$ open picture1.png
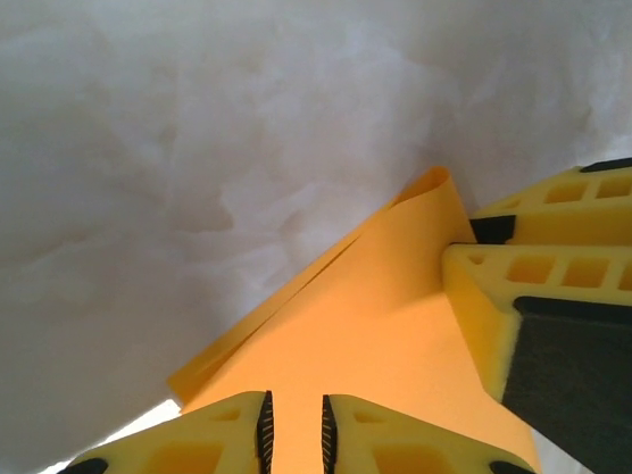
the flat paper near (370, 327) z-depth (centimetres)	12.9
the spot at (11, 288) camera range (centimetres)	7.6
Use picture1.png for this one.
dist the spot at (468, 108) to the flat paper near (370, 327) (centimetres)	7.2
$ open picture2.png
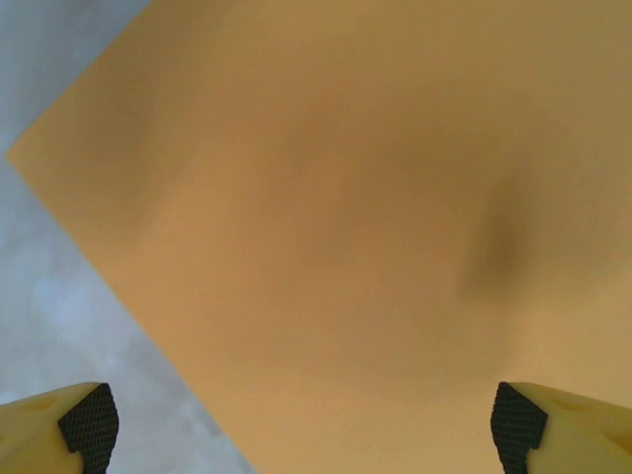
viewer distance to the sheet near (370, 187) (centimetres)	11.4
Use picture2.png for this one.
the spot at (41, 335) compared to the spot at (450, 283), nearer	spot at (450, 283)
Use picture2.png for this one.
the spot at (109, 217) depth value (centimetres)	12.8
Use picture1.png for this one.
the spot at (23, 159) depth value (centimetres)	7.4
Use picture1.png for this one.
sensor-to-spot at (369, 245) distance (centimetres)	12.4
